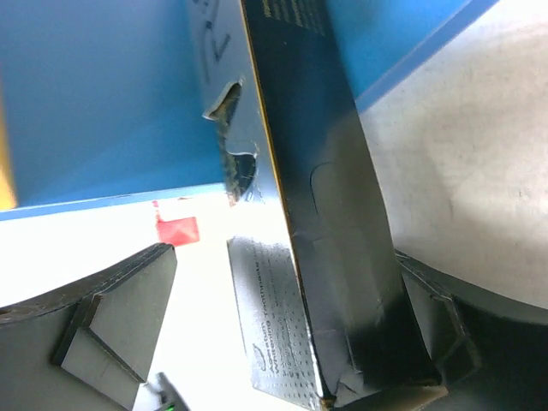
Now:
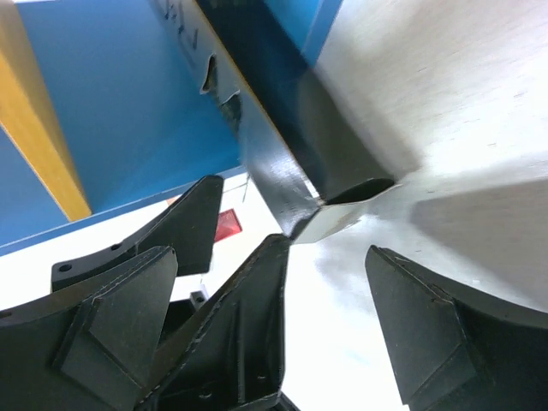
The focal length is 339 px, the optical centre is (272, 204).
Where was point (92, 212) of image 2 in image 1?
[19, 204]
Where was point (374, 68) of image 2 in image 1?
[497, 123]
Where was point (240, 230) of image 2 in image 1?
[197, 240]
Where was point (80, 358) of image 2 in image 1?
on the gripper
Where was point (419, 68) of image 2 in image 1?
out of view
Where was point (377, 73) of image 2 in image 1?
[500, 130]
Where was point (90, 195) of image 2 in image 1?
[19, 176]
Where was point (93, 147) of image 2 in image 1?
[41, 104]
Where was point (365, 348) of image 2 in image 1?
out of view
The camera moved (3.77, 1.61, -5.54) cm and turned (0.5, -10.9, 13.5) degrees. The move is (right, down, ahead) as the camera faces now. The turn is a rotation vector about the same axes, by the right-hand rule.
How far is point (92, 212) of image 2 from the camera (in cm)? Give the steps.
Match in image 1: (19, 204)
Lens distortion: small
Corrected for the turn = (19, 204) rotated by (-0.5, 10.9, -13.5) degrees = (114, 252)
Disparity in y = 252 - 212 = 40 px
Pixels from centre = 252 - 204 = 48 px
Depth = (focal length * move down - pixels from centre * move ahead) / disparity = (339 * 1.61 - 48 * (-5.54)) / 40 = (545.79 - (-265.92)) / 40 = 811.71 / 40 = 20.3 cm
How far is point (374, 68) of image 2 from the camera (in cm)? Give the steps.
Match in image 1: (497, 123)
Lens distortion: small
Corrected for the turn = (497, 123) rotated by (-0.5, 10.9, -13.5) degrees = (572, 47)
Disparity in x = 572 - 374 = 198 px
Pixels from centre = 572 - 272 = 300 px
Depth = (focal length * move right - pixels from centre * move ahead) / disparity = (339 * 3.77 - 300 * (-5.54)) / 198 = (1278.03 - (-1662)) / 198 = 2940.03 / 198 = 14.8 cm
